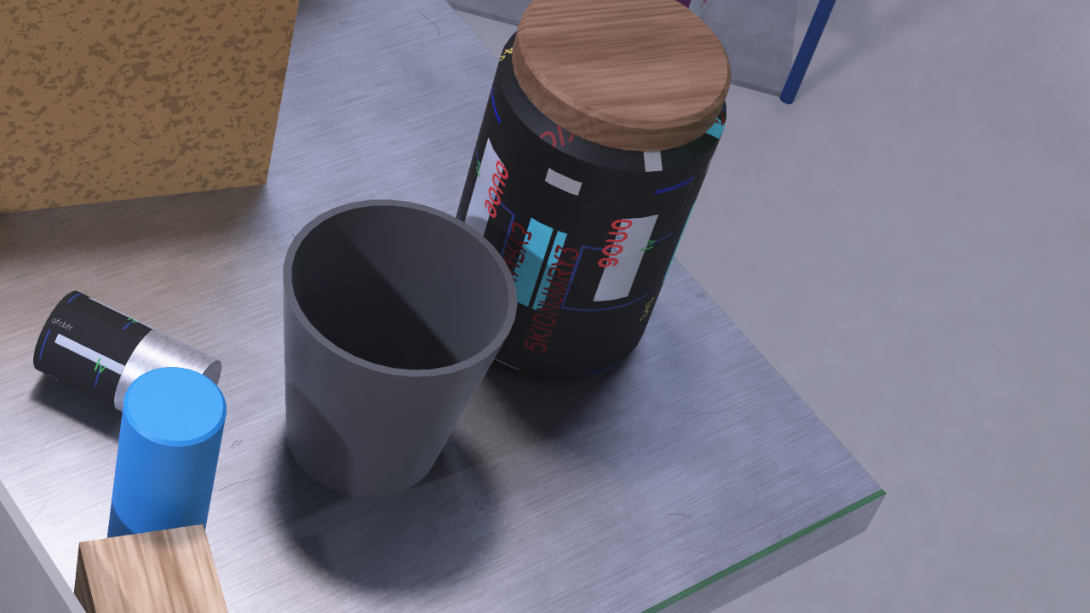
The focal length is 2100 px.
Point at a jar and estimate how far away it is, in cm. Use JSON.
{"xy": [593, 170], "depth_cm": 75.7}
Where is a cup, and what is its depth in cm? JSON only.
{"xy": [392, 317], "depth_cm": 80.3}
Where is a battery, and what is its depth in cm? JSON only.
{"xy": [109, 350], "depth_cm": 76.8}
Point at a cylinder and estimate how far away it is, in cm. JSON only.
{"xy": [166, 452], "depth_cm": 68.9}
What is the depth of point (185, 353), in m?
0.772
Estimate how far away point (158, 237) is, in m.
0.851
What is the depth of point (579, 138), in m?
0.755
